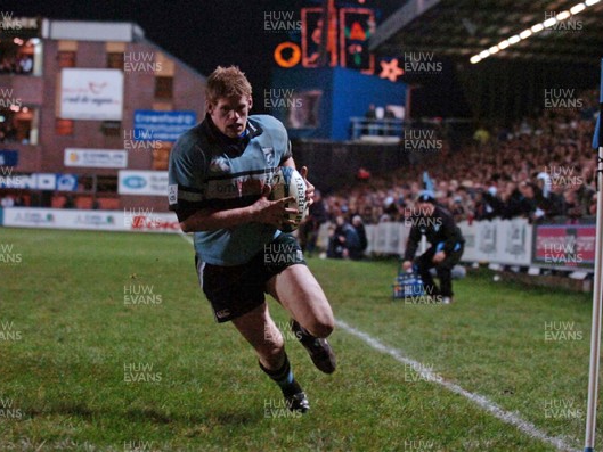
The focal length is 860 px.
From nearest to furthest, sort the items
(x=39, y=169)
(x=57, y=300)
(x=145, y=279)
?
(x=57, y=300) < (x=145, y=279) < (x=39, y=169)

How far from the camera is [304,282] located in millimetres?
5715

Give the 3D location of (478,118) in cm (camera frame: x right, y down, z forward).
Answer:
(982, -596, 4780)

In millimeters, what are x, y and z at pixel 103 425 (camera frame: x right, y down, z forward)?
(-1272, 1279, 5486)

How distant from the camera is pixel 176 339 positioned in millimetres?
9610

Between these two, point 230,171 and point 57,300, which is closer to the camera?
point 230,171

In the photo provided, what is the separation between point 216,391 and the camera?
6.73 metres

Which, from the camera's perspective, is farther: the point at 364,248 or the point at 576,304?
the point at 364,248

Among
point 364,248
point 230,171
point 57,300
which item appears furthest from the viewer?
point 364,248

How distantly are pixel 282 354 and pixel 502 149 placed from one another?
2966cm

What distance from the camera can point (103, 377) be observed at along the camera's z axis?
23.6 ft

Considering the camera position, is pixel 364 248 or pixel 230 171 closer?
pixel 230 171

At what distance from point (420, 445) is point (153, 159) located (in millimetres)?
54096

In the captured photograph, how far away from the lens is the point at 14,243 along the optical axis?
30.0 metres

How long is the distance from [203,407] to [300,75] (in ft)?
163

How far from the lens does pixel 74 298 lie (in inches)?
524

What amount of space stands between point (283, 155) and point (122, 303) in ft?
24.7

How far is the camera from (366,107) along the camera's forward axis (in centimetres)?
5480

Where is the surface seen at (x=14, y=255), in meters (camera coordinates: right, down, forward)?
(-7.57, 0.78, 22.51)

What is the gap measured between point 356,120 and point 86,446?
156ft

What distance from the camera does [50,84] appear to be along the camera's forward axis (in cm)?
5862

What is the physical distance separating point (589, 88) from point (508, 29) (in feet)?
21.3

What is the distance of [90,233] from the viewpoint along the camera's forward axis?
44.2 metres
